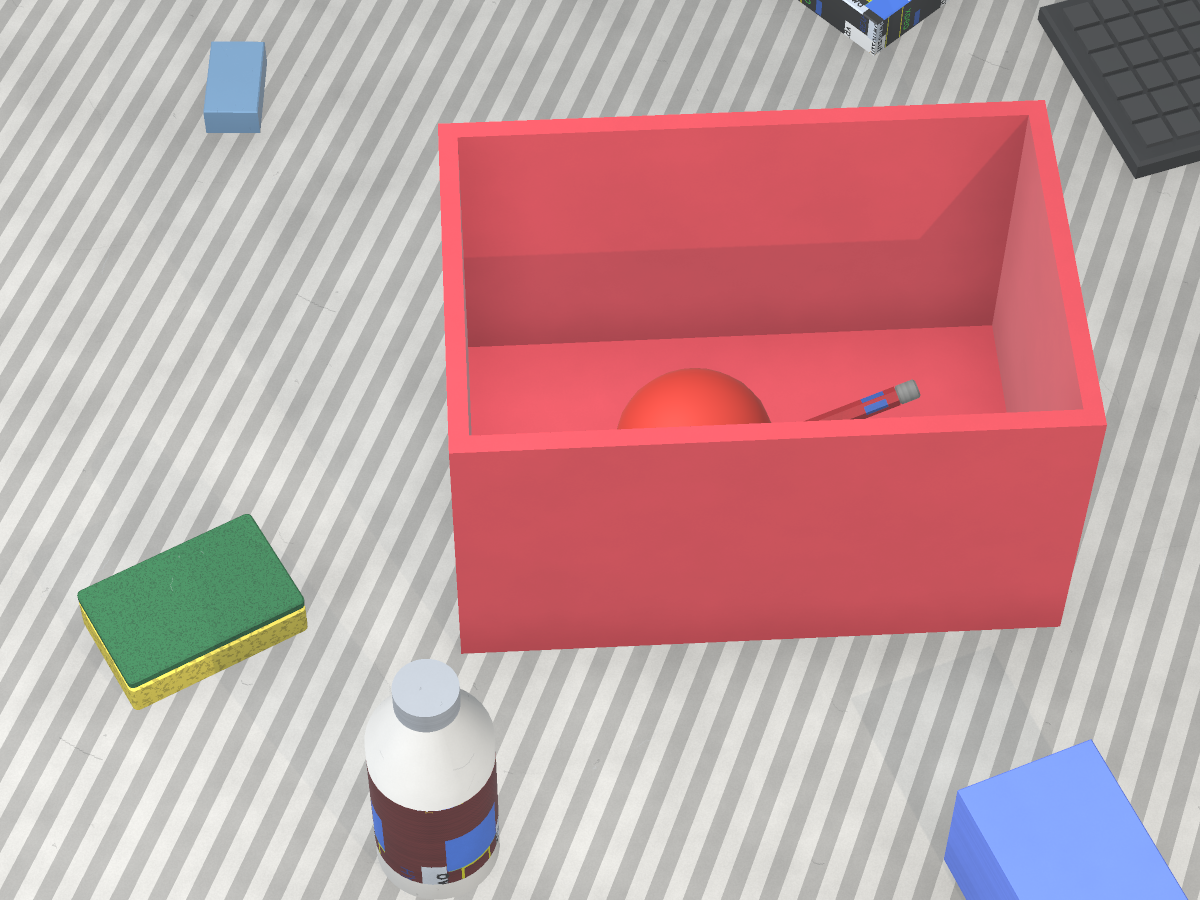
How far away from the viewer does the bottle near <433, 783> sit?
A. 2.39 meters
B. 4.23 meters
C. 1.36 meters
C
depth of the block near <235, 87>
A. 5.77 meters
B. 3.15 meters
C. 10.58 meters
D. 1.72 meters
D
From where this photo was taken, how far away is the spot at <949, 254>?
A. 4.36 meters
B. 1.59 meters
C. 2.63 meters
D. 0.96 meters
B
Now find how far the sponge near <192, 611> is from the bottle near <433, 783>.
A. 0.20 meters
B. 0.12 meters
A
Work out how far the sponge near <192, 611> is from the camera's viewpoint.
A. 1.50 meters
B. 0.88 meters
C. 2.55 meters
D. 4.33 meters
A
